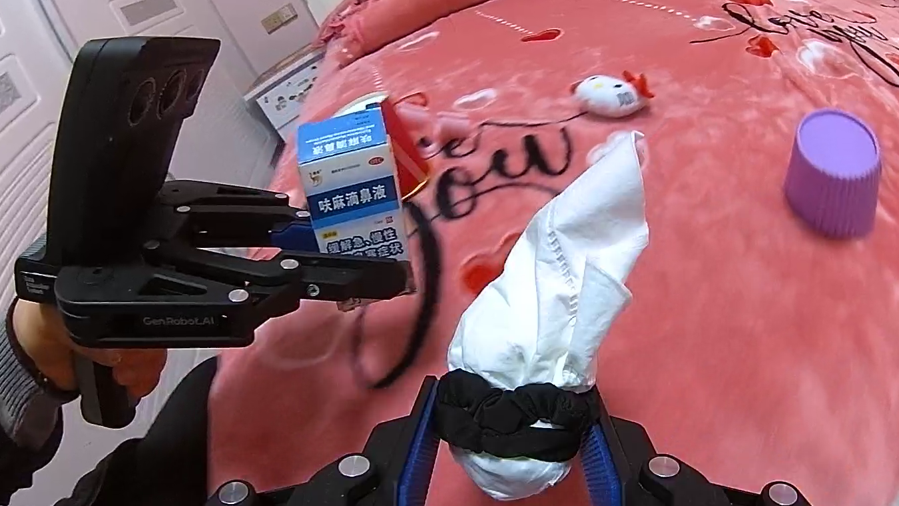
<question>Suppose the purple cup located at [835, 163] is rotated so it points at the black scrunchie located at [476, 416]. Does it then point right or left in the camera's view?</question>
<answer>left</answer>
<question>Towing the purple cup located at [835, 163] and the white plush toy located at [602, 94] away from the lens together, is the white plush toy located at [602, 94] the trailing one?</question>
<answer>no</answer>
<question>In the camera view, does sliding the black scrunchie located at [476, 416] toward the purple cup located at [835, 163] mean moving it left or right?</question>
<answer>right</answer>
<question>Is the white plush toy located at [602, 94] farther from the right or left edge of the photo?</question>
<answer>left</answer>
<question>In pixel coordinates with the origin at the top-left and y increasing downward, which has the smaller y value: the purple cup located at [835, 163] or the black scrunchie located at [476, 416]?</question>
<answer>the purple cup</answer>
